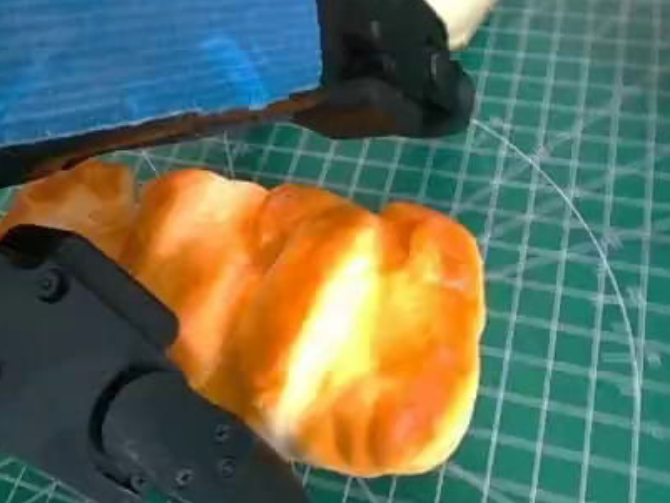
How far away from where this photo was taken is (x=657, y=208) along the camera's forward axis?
170 mm

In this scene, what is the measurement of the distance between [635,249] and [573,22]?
0.08 m

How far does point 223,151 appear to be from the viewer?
0.20 metres

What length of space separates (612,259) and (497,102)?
0.06 m

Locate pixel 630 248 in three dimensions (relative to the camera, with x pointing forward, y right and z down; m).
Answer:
(0.166, 0.074, -0.001)

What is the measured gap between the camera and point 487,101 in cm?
19.5

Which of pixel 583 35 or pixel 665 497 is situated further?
pixel 583 35

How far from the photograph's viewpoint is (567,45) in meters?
0.20

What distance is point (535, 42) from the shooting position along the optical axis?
8.00 inches

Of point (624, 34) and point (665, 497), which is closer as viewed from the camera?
point (665, 497)

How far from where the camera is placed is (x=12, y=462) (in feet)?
0.53

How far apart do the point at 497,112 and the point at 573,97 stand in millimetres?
23

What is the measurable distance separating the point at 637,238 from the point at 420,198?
0.06 meters

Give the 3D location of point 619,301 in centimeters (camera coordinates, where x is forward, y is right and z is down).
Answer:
(16.0, 6.8, 1.2)

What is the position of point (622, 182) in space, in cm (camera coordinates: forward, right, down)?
(17.5, 7.6, -1.8)

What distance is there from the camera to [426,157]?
188 millimetres

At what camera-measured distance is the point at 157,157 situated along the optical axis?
0.20 m

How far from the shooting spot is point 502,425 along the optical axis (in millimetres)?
150

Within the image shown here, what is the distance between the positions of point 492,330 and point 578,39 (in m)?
0.10
